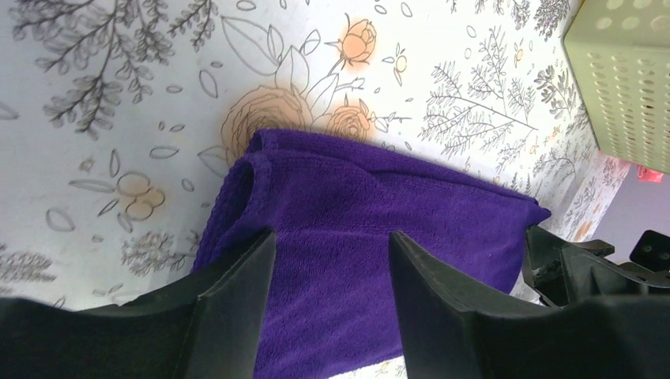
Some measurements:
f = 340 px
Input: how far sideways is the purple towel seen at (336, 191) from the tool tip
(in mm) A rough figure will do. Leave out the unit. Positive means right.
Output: +2
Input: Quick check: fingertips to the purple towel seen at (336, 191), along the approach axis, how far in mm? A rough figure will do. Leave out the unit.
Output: 23
